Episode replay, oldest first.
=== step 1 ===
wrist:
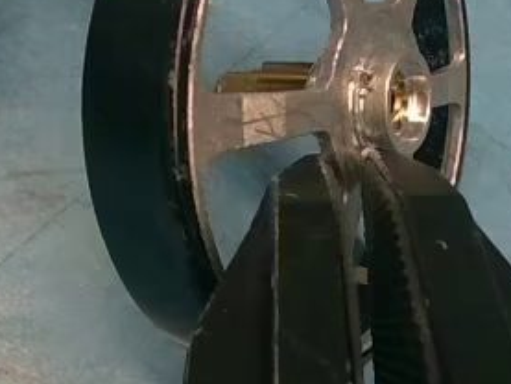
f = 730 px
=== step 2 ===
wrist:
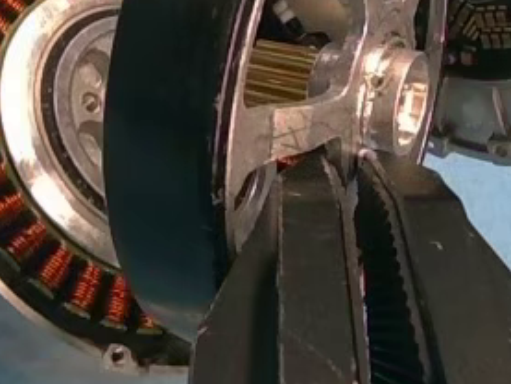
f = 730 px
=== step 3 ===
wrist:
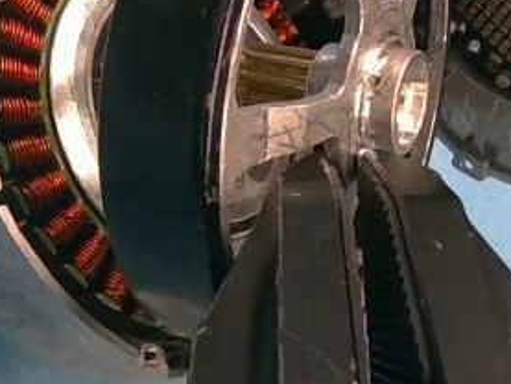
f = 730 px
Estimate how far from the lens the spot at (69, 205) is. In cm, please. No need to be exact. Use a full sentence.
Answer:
In this image, the depth of the spot at (69, 205) is roughly 11 centimeters.
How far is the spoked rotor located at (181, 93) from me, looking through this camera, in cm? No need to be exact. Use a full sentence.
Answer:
In camera coordinates, the spoked rotor located at (181, 93) has a depth of 8 centimeters.
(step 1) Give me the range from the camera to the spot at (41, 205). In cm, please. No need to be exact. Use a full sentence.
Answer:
The image puts the spot at (41, 205) at a depth of 13 centimeters.
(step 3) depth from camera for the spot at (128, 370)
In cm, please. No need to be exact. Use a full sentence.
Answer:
The image puts the spot at (128, 370) at a depth of 11 centimeters.
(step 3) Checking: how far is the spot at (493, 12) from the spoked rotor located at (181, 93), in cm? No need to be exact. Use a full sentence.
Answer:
The straight-line distance between the spot at (493, 12) and the spoked rotor located at (181, 93) is 8 centimeters.
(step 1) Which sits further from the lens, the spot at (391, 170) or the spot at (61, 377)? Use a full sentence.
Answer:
Between the spot at (391, 170) and the spot at (61, 377), the one that lies farther from the camera is the spot at (61, 377).
